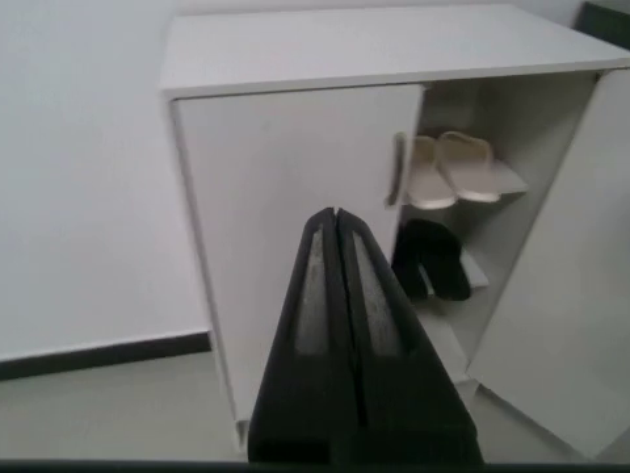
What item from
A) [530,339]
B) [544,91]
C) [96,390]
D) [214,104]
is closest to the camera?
[214,104]

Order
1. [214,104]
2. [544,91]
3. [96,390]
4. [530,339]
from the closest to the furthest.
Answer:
[214,104]
[544,91]
[530,339]
[96,390]

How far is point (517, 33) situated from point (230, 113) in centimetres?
38.0

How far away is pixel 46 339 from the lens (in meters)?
0.914

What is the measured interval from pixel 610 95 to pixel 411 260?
40.5 centimetres

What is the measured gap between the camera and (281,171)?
17.74 inches

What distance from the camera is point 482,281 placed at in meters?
0.798

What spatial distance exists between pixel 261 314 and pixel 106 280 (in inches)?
17.02

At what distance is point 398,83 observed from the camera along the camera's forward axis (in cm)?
42.6

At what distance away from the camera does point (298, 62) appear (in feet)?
1.403

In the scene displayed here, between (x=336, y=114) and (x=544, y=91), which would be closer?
(x=336, y=114)

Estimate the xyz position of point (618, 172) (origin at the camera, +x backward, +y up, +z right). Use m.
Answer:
(-0.530, 0.077, 0.366)

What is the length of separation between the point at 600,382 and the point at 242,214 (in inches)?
23.99

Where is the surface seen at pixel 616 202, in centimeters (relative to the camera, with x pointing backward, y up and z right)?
(-54.7, 4.2, 37.5)

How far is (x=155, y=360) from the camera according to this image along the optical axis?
1016mm

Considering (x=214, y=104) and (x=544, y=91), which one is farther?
(x=544, y=91)

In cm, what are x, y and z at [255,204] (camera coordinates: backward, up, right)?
(-46.8, 3.5, -6.6)

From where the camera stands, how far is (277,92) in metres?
0.399

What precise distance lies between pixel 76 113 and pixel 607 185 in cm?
73.8

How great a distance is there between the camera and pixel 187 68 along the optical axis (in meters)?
0.407

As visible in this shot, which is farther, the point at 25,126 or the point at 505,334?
the point at 505,334

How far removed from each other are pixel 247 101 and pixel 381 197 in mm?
193

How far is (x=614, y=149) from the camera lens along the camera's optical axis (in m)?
0.522
